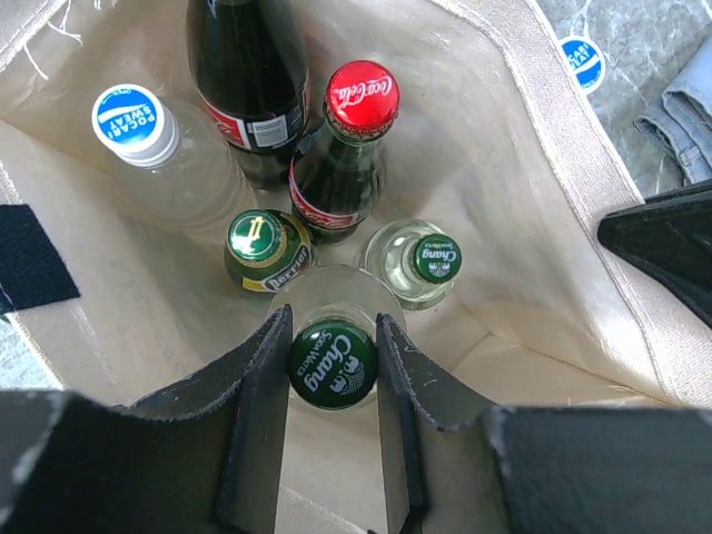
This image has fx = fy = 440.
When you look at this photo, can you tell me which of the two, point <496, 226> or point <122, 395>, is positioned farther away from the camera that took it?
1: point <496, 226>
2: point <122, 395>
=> 1: point <496, 226>
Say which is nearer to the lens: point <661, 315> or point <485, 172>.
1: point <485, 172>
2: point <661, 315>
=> 2: point <661, 315>
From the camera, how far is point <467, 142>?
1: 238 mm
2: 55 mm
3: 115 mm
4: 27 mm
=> 1: 238 mm
